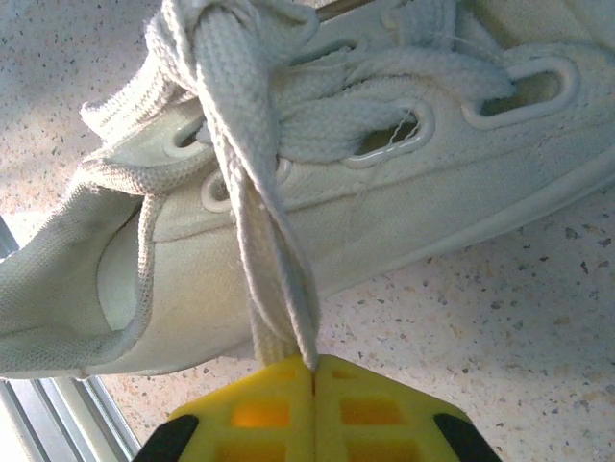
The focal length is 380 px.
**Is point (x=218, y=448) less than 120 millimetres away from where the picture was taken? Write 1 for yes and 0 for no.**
1

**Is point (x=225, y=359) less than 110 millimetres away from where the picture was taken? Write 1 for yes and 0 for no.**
0

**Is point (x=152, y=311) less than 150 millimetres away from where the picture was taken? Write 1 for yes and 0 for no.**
1

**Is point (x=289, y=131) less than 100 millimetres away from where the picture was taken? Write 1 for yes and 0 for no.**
1

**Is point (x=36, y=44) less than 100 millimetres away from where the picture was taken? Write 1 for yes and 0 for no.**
0

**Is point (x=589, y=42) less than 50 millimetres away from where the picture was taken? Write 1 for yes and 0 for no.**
0

